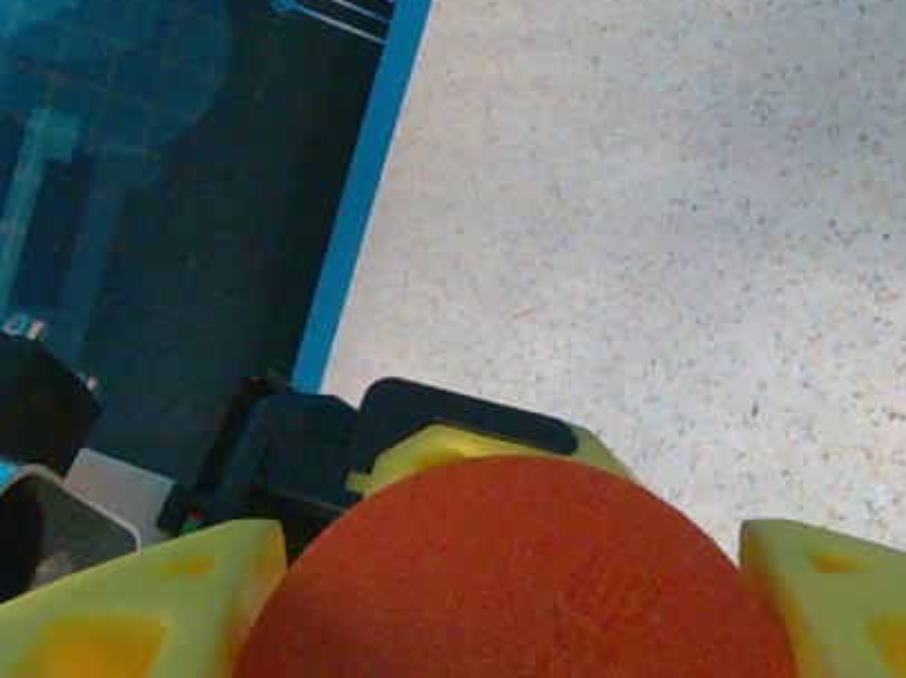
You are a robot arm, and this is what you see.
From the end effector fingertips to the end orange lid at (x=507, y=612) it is 0.020 metres.
